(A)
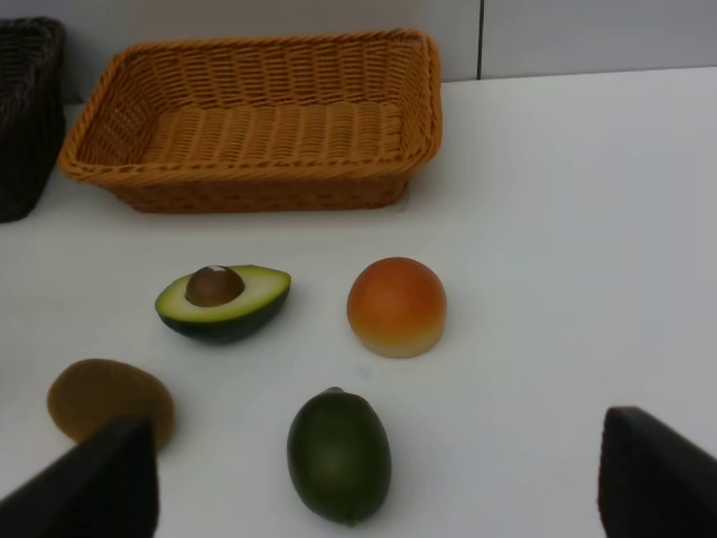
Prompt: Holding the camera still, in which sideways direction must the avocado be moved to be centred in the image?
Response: Right

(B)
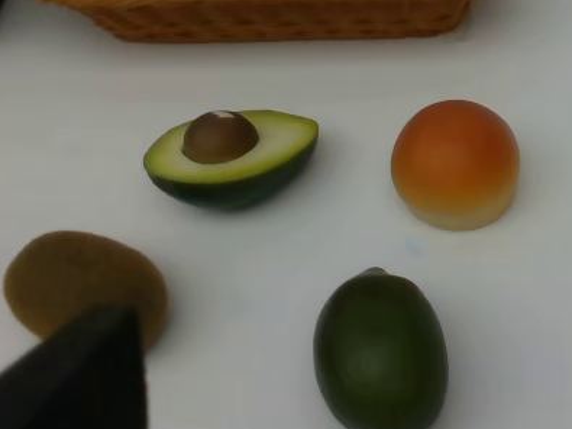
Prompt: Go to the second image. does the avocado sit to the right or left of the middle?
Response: Right

